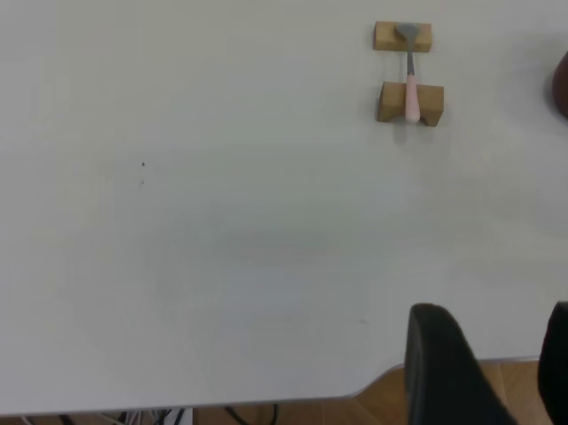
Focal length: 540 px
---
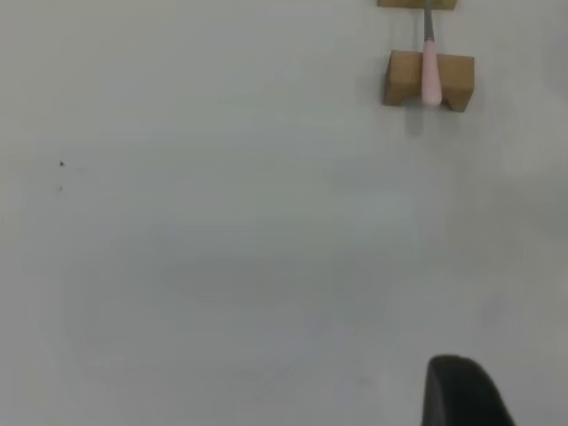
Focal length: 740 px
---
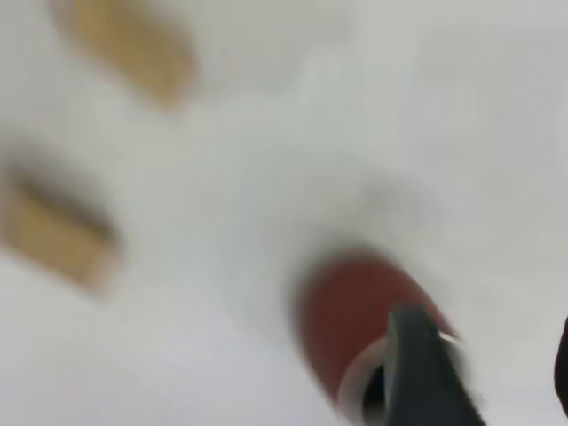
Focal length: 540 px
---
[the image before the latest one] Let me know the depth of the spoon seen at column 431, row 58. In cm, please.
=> Relative to the camera, the spoon seen at column 431, row 58 sits at a depth of 55.0 cm.
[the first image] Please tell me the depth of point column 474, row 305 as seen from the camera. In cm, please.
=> Point column 474, row 305 appears at a camera distance of 48.0 cm.
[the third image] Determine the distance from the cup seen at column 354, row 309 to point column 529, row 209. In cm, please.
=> The vector from the cup seen at column 354, row 309 to point column 529, row 209 has a length of 17.2 cm.
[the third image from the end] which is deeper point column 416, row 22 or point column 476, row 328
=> Out of point column 416, row 22 and point column 476, row 328, the one further from the camera is point column 416, row 22.
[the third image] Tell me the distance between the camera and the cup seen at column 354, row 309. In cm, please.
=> The estimated depth of the cup seen at column 354, row 309 from the camera is 32.9 cm.
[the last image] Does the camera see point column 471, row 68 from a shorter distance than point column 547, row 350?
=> Yes
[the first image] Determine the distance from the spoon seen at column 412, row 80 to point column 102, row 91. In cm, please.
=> Going straight from the spoon seen at column 412, row 80 to point column 102, row 91 covers 32.5 cm.
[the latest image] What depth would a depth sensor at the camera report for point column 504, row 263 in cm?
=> Point column 504, row 263 has a depth from the camera of 42.5 cm.
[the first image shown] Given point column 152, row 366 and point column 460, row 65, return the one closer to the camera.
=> Between point column 152, row 366 and point column 460, row 65, the lens is nearest to point column 152, row 366.
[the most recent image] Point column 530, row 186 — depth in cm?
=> The estimated depth of point column 530, row 186 from the camera is 40.1 cm.
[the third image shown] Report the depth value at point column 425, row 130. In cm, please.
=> The camera is separated from point column 425, row 130 by 35.8 cm.
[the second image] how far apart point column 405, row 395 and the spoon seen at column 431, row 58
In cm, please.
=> The direct distance between point column 405, row 395 and the spoon seen at column 431, row 58 works out to 24.3 cm.
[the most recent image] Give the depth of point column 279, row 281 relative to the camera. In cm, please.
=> The range from the camera to point column 279, row 281 is 37.8 cm.
